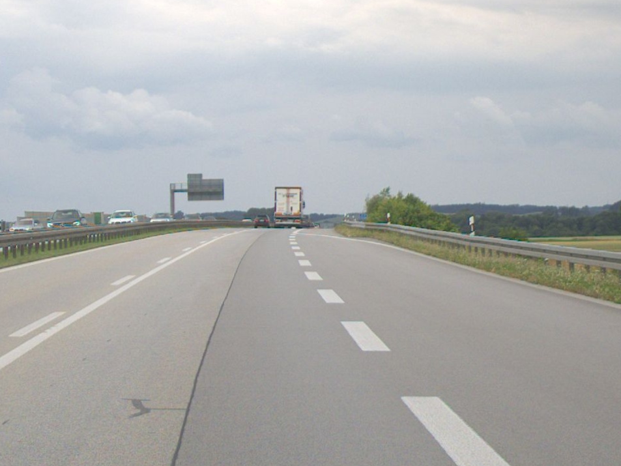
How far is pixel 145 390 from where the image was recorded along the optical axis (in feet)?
57.8

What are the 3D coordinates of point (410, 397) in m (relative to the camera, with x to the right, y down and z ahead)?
(0.78, 1.28, 17.58)

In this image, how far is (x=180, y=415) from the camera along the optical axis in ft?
51.4

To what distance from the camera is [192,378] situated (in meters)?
19.3

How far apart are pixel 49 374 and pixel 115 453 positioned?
566cm

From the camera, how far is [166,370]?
2002 cm

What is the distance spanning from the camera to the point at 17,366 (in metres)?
19.9

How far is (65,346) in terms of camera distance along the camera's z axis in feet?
76.1

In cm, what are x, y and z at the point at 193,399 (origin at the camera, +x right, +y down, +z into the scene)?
(-90, 126, 1703)

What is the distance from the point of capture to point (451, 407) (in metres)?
16.5

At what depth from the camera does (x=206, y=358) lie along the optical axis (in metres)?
21.3

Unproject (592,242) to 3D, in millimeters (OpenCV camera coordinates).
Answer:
(5581, 197, 44350)

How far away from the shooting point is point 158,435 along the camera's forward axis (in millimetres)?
14381
